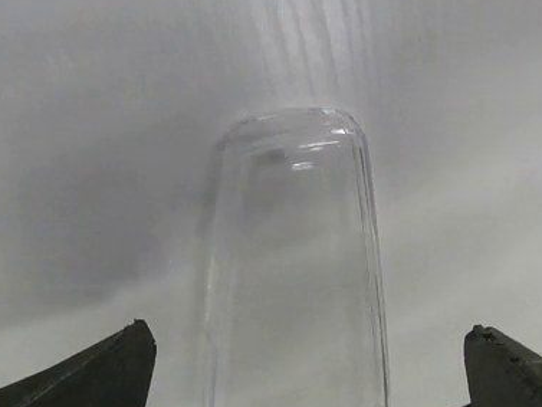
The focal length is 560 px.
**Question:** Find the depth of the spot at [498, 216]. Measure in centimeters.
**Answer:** Approx. 20.1 centimeters

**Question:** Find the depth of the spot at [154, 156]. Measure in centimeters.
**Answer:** Approx. 15.4 centimeters

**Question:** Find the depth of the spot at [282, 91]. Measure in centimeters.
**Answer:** Approx. 15.5 centimeters

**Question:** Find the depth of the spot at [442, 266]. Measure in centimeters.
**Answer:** Approx. 20.5 centimeters

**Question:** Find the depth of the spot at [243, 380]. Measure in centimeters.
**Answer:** Approx. 20.4 centimeters

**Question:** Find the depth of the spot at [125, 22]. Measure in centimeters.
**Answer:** Approx. 13.7 centimeters

